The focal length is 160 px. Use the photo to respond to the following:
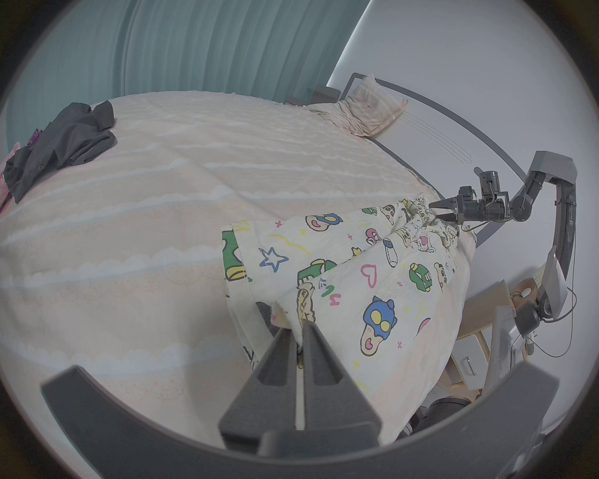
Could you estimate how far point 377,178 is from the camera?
43.0 cm

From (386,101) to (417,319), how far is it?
119.8 centimetres

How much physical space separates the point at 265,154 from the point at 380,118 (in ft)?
3.292

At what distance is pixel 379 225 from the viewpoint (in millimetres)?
228

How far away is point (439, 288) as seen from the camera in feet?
0.626

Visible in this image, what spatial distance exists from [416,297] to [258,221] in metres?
0.196

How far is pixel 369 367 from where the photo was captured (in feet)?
0.328

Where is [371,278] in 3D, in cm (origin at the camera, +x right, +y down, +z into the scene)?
(7.0, 3.7, 14.6)

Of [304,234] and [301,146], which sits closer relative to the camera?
[304,234]

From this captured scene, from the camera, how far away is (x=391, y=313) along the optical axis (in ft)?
0.435

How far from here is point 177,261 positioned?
114 millimetres

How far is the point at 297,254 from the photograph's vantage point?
0.145 meters

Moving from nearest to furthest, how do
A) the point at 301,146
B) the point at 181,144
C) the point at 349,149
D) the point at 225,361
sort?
the point at 225,361, the point at 181,144, the point at 301,146, the point at 349,149

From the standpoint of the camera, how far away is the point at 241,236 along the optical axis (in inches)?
5.36

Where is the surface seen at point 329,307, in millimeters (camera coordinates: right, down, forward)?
(23, 51, 114)

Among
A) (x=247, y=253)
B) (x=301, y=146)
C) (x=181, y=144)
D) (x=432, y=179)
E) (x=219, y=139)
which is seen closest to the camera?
(x=247, y=253)

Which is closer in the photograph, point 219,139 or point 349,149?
point 219,139

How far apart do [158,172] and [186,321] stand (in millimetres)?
196

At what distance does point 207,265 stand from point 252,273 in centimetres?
4.1

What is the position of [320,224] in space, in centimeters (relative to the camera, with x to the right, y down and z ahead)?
(2.4, -1.7, 17.8)

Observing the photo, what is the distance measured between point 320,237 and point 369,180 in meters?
0.316

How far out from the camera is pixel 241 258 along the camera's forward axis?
12.4 cm

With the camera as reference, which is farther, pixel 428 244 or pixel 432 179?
pixel 432 179
